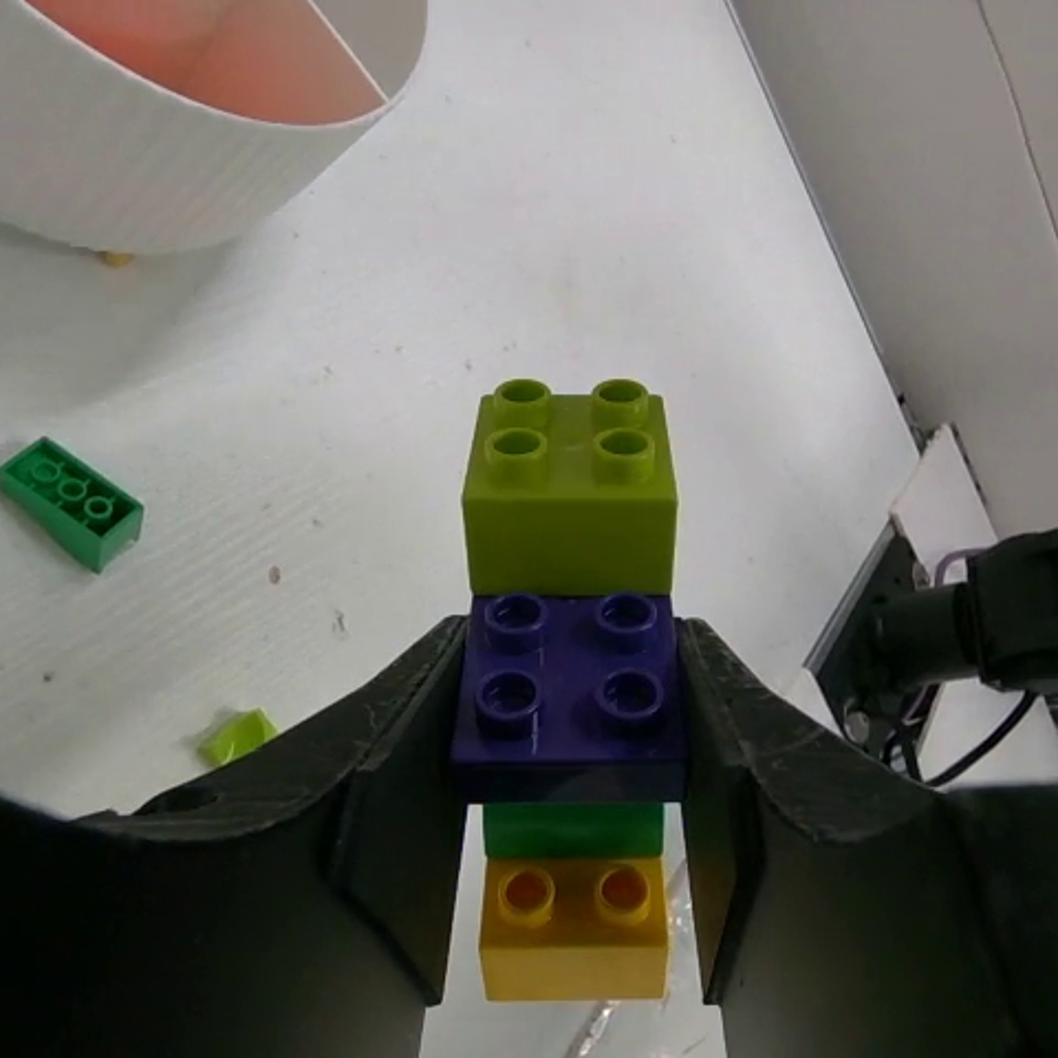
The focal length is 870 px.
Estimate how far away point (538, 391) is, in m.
0.149
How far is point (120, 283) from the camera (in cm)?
25.9
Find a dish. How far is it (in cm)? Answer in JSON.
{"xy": [184, 179], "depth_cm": 20.8}
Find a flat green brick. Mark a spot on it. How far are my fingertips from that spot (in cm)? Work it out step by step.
Where the fingertips would meet: pixel (571, 635), depth ≈ 14.9 cm
Flat green brick: pixel (69, 499), depth ≈ 22.2 cm
Forward = object depth - fingertip depth = 22.2 - 14.9 = 7.3 cm
Right of the fingertips ≈ -13.4 cm
Down from the fingertips ≈ -2.7 cm
Total distance = sqrt(forward^2 + right^2 + down^2) = sqrt(7.3^2 + (-13.4)^2 + (-2.7)^2) = 15.5 cm
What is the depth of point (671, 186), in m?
0.525
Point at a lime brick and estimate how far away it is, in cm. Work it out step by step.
Position in the image: (571, 472)
Edge pixels: (463, 488), (675, 488)
Size in pixels = 675 - 463 = 212 px
Real size ≈ 3.2 cm
Distance from the camera = focal length * real size / size in pixels = 870 * 3.2 / 212 = 13.1 cm
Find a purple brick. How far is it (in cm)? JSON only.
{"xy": [567, 691], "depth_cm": 12.0}
